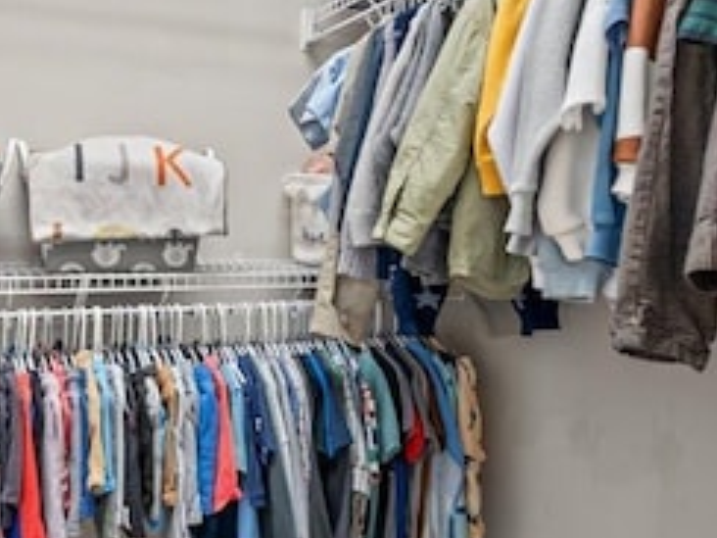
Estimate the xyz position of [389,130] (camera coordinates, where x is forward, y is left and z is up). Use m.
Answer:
(1.26, -0.03, 0.25)

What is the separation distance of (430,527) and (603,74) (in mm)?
1113

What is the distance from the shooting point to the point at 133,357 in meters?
1.40

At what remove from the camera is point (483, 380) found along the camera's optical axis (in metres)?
1.90

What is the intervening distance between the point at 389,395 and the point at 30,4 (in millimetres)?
1258

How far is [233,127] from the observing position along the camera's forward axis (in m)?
1.87

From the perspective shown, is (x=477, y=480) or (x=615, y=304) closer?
(x=615, y=304)

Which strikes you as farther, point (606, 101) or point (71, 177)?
point (71, 177)

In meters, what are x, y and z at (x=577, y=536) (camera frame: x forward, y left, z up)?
(1.67, -0.43, -0.56)

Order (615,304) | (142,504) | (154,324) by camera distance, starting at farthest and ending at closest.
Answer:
(154,324), (142,504), (615,304)

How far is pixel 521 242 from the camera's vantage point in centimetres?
109

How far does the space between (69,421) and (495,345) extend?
41.7 inches

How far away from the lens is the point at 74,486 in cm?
124

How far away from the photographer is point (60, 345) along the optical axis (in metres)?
1.48

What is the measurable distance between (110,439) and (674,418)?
3.47ft

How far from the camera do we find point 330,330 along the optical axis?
1.59 m

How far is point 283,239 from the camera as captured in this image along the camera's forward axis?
6.51ft

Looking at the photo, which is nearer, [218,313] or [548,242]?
[548,242]

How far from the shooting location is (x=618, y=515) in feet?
5.20

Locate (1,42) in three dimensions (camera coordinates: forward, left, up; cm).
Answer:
(150, 87, 55)

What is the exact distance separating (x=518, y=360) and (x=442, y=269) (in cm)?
62

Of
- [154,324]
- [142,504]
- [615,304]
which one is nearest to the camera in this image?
[615,304]

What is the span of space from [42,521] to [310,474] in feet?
1.80
